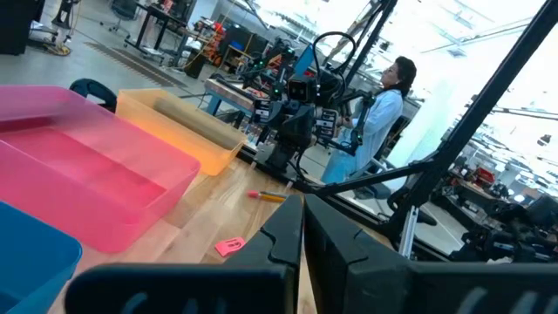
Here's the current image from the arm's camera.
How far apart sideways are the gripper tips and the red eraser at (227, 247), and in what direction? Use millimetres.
86 mm left

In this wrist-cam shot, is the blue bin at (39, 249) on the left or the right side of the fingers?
Left

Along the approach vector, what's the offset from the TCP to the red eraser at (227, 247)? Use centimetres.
23.4 cm

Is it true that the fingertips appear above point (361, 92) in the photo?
No

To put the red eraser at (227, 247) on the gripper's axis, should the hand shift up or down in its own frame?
Down

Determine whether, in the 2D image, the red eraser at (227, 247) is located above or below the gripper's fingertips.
Below

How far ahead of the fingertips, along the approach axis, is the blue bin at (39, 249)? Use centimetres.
7.8 cm

